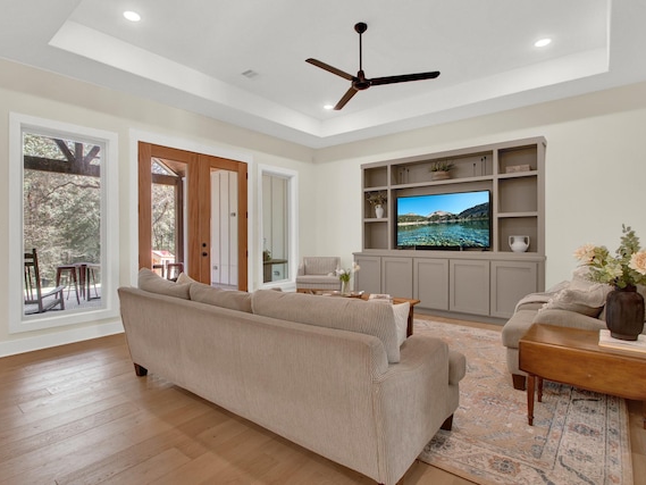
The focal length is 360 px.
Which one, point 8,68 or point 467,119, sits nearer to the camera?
point 8,68

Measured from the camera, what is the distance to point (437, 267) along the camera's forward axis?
5.28 meters

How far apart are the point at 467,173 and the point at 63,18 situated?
16.8ft

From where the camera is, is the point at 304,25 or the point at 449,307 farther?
the point at 449,307

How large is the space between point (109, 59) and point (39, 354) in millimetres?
3086

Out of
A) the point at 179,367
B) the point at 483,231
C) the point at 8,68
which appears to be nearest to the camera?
the point at 179,367

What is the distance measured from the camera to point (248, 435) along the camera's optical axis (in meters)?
2.13

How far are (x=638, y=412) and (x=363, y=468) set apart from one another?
2.04 metres

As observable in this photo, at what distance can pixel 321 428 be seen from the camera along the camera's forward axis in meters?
1.71

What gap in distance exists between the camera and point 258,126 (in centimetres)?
576

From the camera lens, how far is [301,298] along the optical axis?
1.90 metres

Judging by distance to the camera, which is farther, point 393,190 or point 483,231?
point 393,190

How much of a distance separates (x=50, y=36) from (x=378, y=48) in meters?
3.19

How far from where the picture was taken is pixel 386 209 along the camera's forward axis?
20.6 ft

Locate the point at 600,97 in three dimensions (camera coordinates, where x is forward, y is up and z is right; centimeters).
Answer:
(452, 177, 337)

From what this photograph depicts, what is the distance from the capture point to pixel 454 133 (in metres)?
5.62

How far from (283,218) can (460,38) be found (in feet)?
13.4

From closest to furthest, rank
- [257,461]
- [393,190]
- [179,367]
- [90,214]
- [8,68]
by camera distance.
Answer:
[257,461]
[179,367]
[8,68]
[90,214]
[393,190]

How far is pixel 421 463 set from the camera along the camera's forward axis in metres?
1.86

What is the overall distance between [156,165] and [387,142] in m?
3.74

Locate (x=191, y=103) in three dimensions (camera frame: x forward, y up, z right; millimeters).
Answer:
(4766, 1836, -1749)

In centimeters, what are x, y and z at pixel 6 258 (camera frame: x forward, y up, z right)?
(356, -16, -318)

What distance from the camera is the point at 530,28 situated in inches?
146
